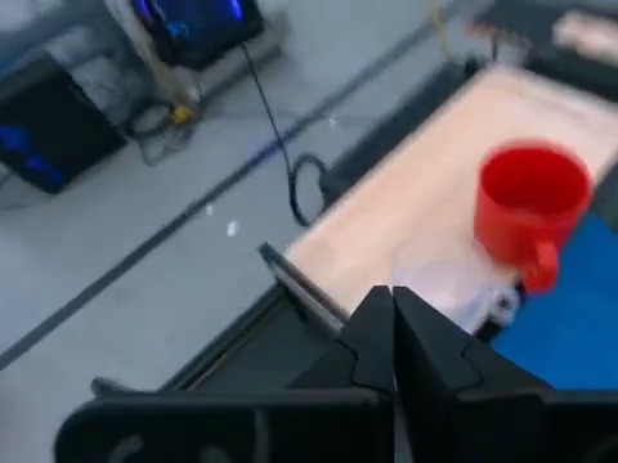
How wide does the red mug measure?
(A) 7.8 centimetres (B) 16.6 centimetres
(A) 7.8 centimetres

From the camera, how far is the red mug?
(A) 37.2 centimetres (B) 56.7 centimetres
(A) 37.2 centimetres

